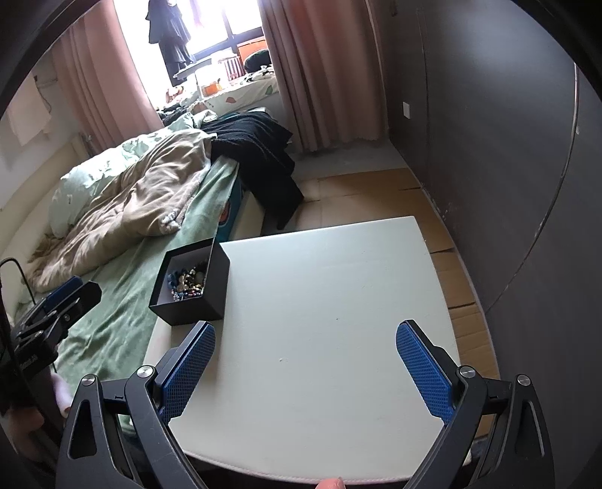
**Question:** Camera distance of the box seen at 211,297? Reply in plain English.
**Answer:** Relative to the camera, the box seen at 211,297 sits at a depth of 29.1 cm.

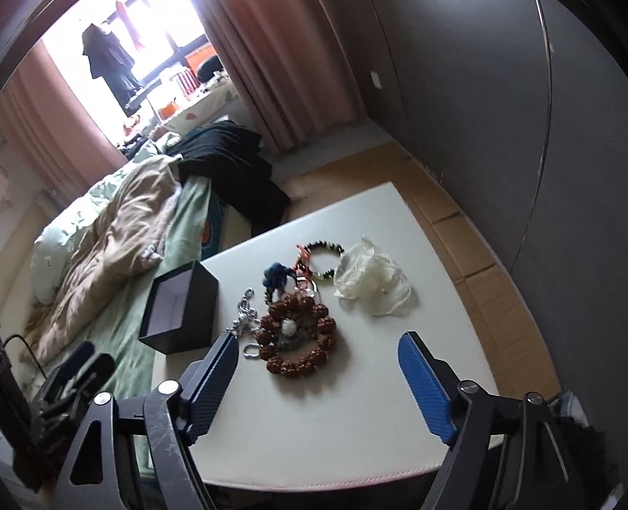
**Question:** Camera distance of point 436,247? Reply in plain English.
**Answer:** Relative to the camera, point 436,247 sits at a depth of 77.4 cm.

